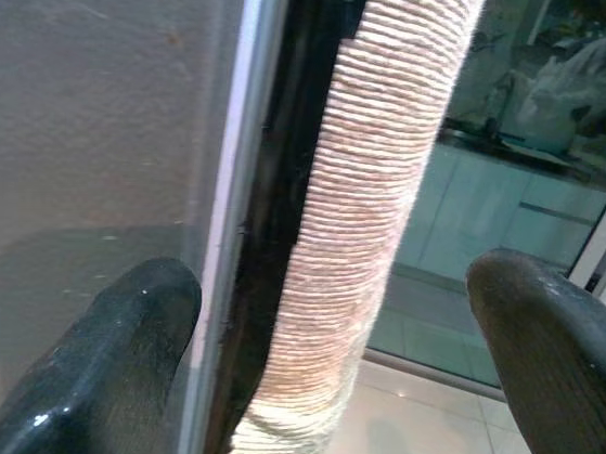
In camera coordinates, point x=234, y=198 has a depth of 99 mm.
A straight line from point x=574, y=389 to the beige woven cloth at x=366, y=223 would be 49 mm long.
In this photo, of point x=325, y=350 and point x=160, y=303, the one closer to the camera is point x=160, y=303.
